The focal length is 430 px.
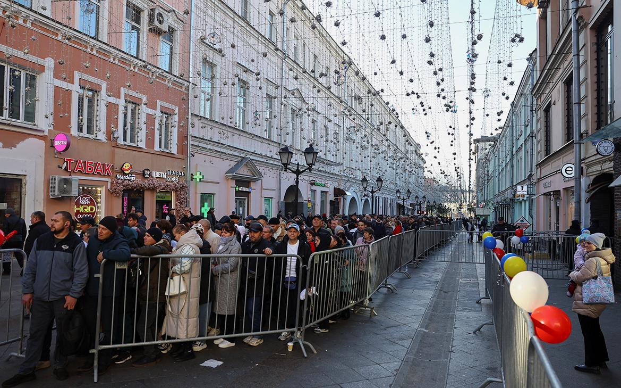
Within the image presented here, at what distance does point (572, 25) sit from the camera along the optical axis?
42.2ft

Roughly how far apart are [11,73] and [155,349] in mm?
11167

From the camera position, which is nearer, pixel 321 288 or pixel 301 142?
pixel 321 288

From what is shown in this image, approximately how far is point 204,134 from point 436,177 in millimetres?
23697

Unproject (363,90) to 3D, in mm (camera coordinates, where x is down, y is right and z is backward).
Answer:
(-8945, 4541, -36938)

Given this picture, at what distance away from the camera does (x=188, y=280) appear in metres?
5.14

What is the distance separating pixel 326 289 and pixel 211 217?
11993 millimetres

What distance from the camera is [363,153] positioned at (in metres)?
40.8

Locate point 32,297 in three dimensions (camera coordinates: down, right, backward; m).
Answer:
(1.12, -3.02, -4.64)

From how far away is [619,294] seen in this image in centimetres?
924

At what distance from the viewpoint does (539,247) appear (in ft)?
44.2

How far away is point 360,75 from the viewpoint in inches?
632

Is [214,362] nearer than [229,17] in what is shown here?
Yes

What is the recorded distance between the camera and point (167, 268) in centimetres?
509

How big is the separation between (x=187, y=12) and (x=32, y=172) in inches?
259

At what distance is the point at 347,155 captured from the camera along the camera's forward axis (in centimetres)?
3925

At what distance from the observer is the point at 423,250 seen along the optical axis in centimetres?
1577

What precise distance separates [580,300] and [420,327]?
2336mm

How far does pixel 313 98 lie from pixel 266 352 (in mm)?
25446

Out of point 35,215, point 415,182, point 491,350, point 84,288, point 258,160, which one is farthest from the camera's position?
point 415,182

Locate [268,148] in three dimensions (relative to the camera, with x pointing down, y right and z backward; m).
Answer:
(-2.65, -2.50, -25.12)

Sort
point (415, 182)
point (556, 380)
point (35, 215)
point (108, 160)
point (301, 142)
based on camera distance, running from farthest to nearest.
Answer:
point (415, 182) > point (301, 142) > point (108, 160) > point (35, 215) > point (556, 380)
